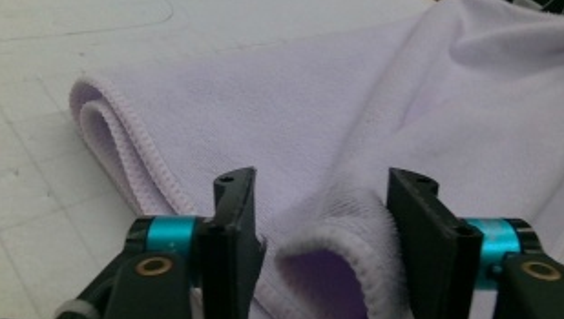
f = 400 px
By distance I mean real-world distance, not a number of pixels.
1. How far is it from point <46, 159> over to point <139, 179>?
4 centimetres.
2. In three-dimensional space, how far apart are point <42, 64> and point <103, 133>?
7 centimetres.
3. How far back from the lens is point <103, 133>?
15 centimetres.
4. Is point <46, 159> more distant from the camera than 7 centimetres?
Yep.
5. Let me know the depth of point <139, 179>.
13 centimetres.
